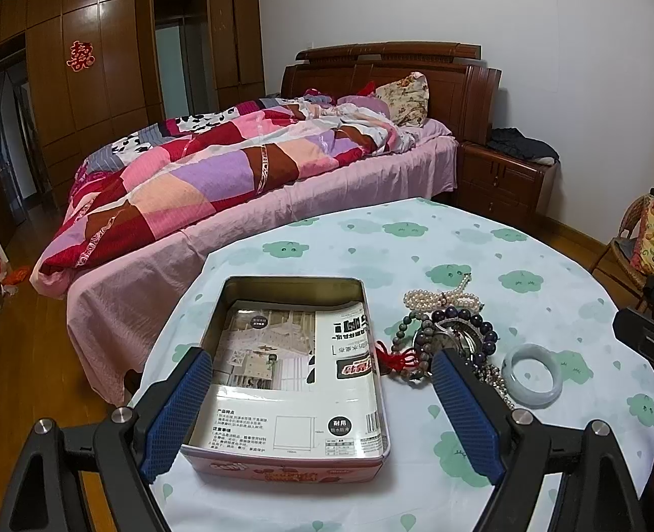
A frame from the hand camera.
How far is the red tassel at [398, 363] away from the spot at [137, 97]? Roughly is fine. Roughly 3.3 meters
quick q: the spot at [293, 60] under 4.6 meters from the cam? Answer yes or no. Yes
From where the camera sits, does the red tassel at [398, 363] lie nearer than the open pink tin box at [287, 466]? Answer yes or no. No
